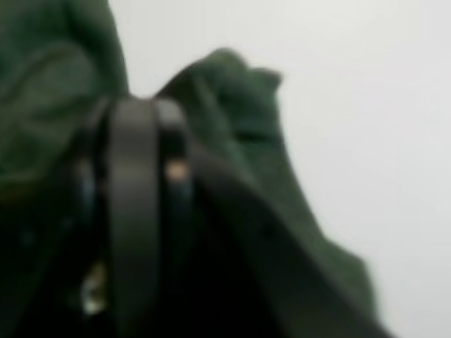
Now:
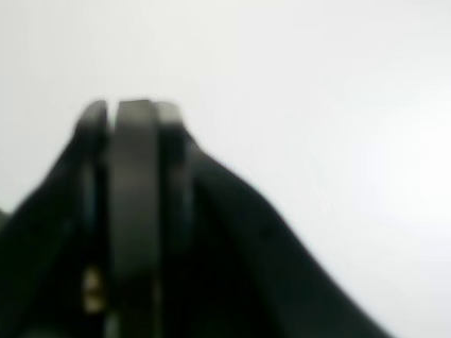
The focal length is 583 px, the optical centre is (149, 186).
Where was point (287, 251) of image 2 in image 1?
on the gripper
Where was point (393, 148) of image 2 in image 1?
out of view
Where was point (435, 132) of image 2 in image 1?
out of view
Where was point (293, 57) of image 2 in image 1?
out of view
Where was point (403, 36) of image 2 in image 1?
out of view
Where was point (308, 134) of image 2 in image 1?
out of view
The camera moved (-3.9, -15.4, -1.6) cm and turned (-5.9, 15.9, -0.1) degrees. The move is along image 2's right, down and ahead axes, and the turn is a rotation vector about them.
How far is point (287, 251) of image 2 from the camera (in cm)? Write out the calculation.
In image 1: it moves with the camera, so can't triangulate
Depth by eye ≈ 7.9 cm
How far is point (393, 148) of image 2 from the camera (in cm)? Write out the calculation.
In image 1: out of view, so can't triangulate
Depth by eye ≈ 20.2 cm
